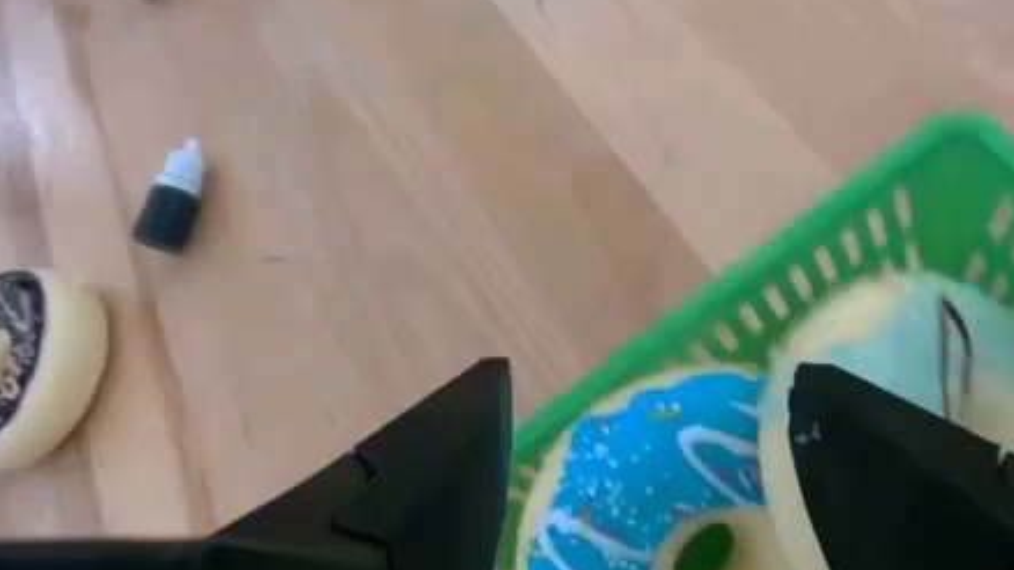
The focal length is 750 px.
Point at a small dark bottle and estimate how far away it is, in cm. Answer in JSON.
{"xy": [172, 200], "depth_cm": 30.5}
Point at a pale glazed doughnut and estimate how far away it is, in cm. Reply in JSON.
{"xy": [913, 332], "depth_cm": 13.9}
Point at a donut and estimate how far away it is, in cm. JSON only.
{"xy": [12, 367], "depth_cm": 28.5}
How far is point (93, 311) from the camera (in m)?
0.304
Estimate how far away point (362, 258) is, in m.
0.274
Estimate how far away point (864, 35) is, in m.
0.228
